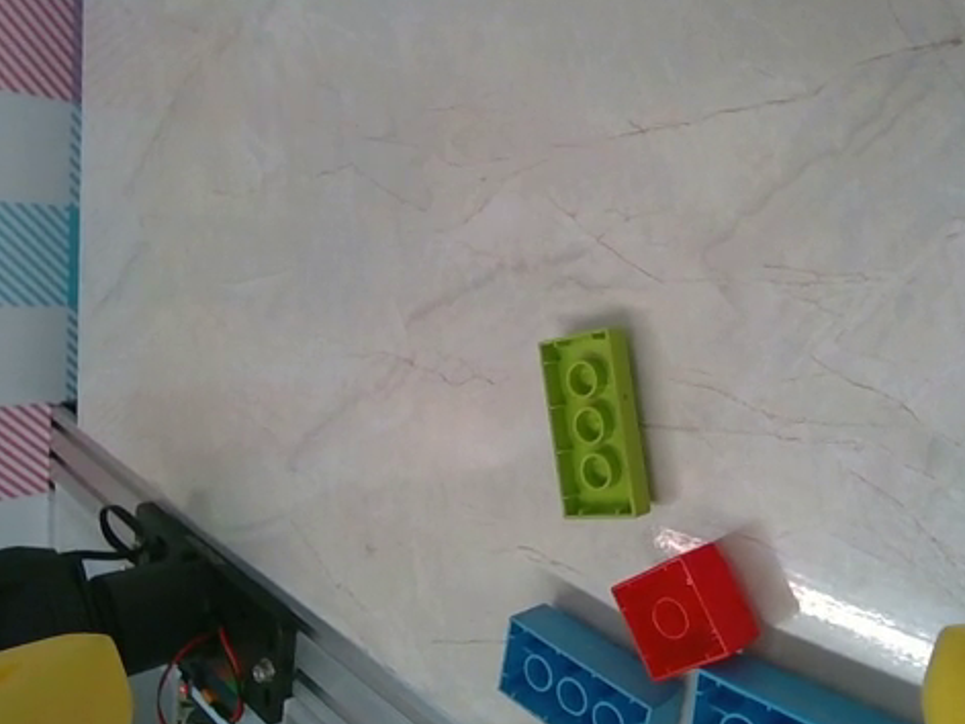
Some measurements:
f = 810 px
[INFO] forward gap from the fingertips along the gripper's pointing direction to the green lego located at (585, 367) (cm): 18.5
[INFO] fingertip offset to the blue lego located at (567, 673) (cm; positive means right and up and forward): [+1.8, -14.8, +13.8]
[INFO] the green lego located at (585, 367) lateral side vs the fingertips: right
